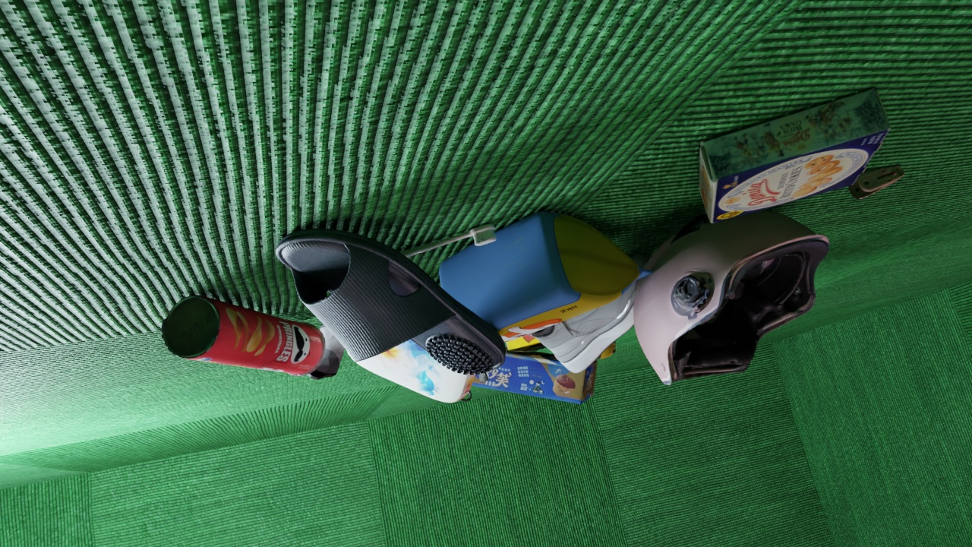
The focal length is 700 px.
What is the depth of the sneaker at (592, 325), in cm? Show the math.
Edges: (533, 335), (636, 280)
Real size parallel to the image plane ≈ 17.3 cm
Apparent size = √((636 - 533)² + (335 - 280)²) = 117 px
Depth = focal length × real size / apparent size = 700 × 17.3 / 117 = 103.5 cm
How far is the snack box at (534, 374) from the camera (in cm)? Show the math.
Edges: (476, 376), (592, 395)
Real size parallel to the image plane ≈ 21.1 cm
Apparent size = √((592 - 476)² + (395 - 376)²) = 118 px
Depth = focal length × real size / apparent size = 700 × 21.1 / 118 = 125.2 cm
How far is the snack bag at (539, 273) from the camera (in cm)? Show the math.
Edges: (460, 303), (611, 242)
Real size parallel to the image plane ≈ 18.5 cm
Apparent size = √((611 - 460)² + (303 - 242)²) = 163 px
Depth = focal length × real size / apparent size = 700 × 18.5 / 163 = 79.4 cm
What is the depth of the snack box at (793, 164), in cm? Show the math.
Edges: (699, 187), (889, 129)
Real size parallel to the image plane ≈ 18.3 cm
Apparent size = √((889 - 699)² + (187 - 129)²) = 199 px
Depth = focal length × real size / apparent size = 700 × 18.3 / 199 = 64.4 cm
